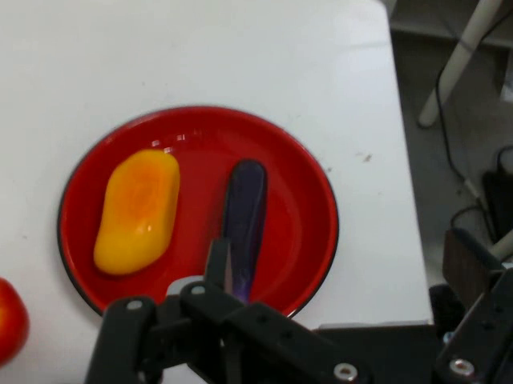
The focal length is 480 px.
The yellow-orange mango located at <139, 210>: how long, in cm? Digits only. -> 11.7
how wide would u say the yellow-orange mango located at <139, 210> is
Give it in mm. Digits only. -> 60
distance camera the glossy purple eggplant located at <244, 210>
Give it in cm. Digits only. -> 41.8
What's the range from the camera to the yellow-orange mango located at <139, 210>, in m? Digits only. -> 0.404
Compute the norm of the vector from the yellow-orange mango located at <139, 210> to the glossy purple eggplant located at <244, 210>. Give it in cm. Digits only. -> 8.8
